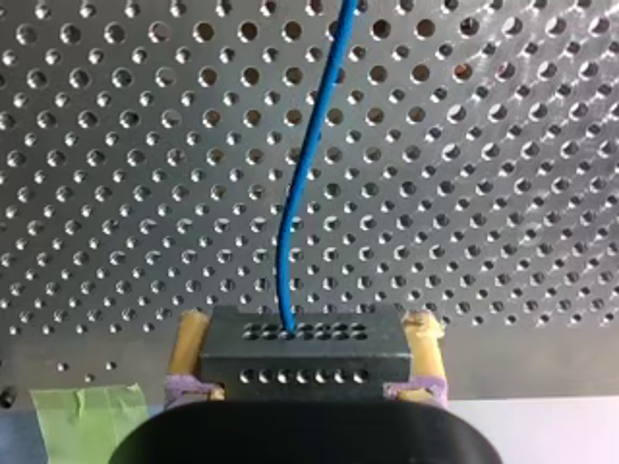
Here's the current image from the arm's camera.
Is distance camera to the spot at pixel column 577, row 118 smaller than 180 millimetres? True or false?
False
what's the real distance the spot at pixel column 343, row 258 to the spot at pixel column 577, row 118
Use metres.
It comes to 0.138 metres.
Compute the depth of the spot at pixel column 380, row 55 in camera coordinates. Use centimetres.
Maybe 27.3 centimetres.
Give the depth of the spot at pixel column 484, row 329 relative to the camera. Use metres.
About 0.359 metres from the camera.
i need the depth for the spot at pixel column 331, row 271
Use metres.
Roughly 0.334 metres.
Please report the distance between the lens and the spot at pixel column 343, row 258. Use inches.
Roughly 13.0 inches from the viewpoint.
